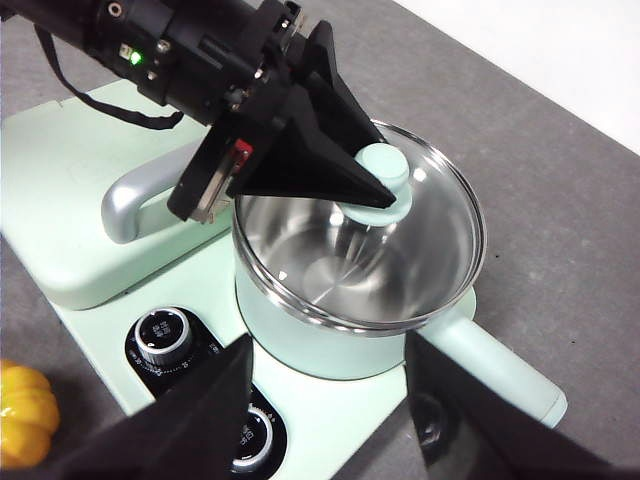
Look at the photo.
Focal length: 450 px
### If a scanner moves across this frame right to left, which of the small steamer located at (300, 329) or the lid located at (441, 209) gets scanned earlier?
the lid

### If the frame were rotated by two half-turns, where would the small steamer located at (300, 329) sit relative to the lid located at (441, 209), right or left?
left

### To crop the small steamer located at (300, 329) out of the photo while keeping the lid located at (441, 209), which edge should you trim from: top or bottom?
bottom

